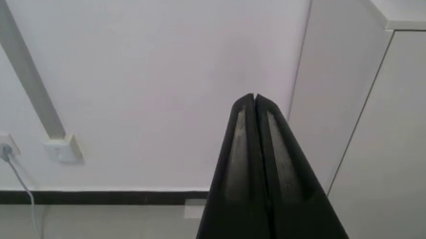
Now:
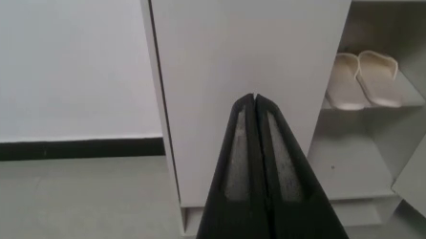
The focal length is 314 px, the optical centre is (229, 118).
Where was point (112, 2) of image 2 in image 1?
[248, 90]
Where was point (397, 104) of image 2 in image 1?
out of view
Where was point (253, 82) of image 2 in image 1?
[409, 199]
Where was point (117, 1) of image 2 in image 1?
[252, 89]
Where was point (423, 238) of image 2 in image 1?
out of view
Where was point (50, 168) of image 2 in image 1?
[152, 214]
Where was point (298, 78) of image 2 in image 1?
out of view
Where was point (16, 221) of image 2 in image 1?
out of view
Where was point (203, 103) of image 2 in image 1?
[361, 212]
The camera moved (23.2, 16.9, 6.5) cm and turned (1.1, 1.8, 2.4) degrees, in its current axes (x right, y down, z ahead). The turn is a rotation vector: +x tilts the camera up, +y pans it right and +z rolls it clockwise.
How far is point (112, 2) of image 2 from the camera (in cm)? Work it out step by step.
Match in image 1: (248, 90)
Lens distortion: small
With the camera's turn undone = (248, 90) rotated by (-1.1, -1.8, -2.4) degrees = (237, 96)
Parallax in x = 237 - 112 = 125 px
Pixels from centre = 237 - 229 = 8 px
Depth = (focal length * move right - pixels from centre * move ahead) / parallax = (314 * 23.2 - 8 * 6.5) / 125 = (7284.8 - 52) / 125 = 7232.8 / 125 = 57.9 cm
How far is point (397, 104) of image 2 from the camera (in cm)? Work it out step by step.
Match in image 1: out of view, so can't triangulate
Depth ≈ 52.4 cm
